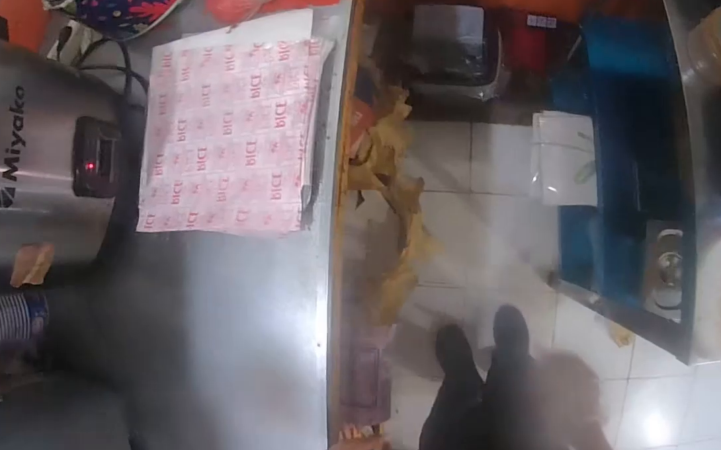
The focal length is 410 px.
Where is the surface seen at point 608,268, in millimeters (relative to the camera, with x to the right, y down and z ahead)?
(479, 82, 680)

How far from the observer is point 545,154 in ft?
3.472

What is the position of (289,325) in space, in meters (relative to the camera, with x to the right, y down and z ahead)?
(-0.092, 0.126, 0.501)

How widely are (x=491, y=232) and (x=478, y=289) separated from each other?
0.183 m

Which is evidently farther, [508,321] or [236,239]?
[508,321]

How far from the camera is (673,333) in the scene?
39.6 cm

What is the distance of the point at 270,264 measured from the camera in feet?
1.647

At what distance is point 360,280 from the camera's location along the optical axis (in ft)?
3.443

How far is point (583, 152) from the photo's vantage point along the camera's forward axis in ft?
3.190

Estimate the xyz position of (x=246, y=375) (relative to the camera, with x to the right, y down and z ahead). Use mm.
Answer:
(-164, 207, 527)

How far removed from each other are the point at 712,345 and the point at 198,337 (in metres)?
0.714

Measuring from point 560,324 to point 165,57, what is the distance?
126.1cm

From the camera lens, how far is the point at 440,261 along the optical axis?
4.115ft

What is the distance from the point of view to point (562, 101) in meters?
1.054

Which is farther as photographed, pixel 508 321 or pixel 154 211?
pixel 508 321

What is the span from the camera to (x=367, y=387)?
89.1 cm

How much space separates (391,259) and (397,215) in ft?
0.379

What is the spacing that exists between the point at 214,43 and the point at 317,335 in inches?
17.29

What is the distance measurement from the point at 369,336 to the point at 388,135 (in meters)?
0.510

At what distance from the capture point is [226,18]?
0.530 metres
